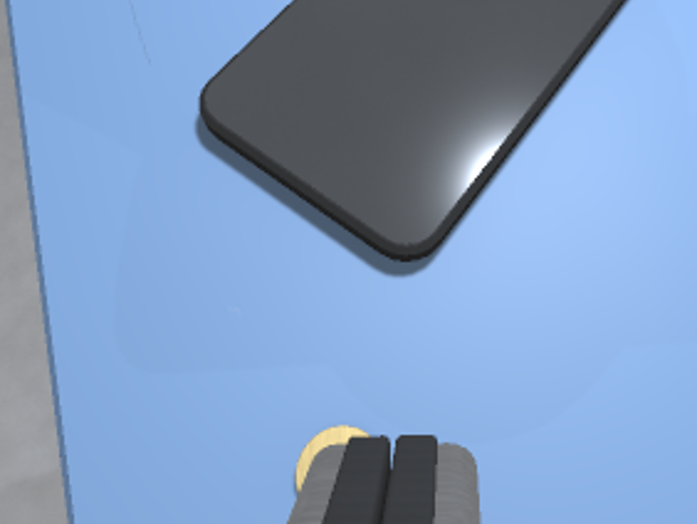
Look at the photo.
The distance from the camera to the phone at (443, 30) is 170 mm.
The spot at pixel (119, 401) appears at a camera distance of 155 mm.
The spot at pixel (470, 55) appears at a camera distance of 167 mm.
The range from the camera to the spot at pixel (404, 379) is 152 mm.
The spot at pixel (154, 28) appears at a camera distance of 184 mm.
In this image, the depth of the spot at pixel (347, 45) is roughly 170 mm.
